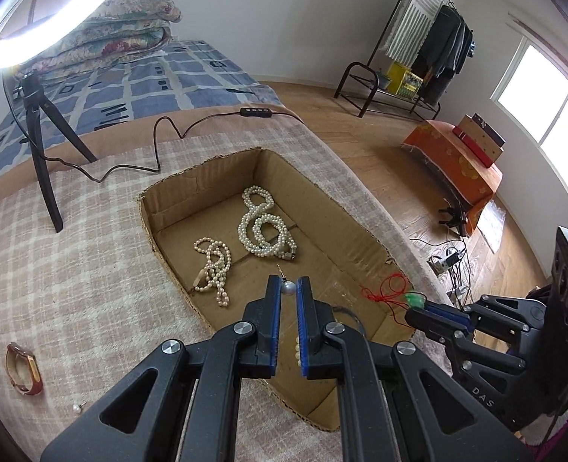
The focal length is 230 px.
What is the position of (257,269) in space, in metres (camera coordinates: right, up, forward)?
(-0.028, -0.040, 0.241)

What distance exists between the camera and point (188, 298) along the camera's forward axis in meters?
0.14

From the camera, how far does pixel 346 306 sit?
23.8 centimetres

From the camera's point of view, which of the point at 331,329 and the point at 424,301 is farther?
the point at 424,301

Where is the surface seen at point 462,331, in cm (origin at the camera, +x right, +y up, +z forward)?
(12.8, -7.4, 11.8)

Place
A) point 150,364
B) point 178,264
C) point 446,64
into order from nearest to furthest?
point 150,364 < point 178,264 < point 446,64

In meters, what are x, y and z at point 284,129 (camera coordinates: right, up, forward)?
(0.000, 0.199, 0.424)

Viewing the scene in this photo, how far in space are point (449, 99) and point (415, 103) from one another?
831mm

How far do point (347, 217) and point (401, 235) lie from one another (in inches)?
5.59

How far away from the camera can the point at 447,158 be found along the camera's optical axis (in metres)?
1.16

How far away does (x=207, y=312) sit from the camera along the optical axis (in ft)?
0.65

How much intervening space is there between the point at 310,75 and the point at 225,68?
4.147 ft

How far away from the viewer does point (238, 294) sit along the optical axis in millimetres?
219

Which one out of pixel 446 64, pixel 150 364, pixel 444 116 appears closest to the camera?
pixel 150 364

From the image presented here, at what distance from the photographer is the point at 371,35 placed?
4.612 feet

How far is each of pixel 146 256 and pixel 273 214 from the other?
0.16 metres

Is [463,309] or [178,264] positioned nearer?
[463,309]

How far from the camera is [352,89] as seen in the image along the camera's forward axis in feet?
6.06

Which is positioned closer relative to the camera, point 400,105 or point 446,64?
point 446,64

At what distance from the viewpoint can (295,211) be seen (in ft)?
0.93

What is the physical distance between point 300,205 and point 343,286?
108mm

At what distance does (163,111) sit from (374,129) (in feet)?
4.88

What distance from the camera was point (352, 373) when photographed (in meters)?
0.06
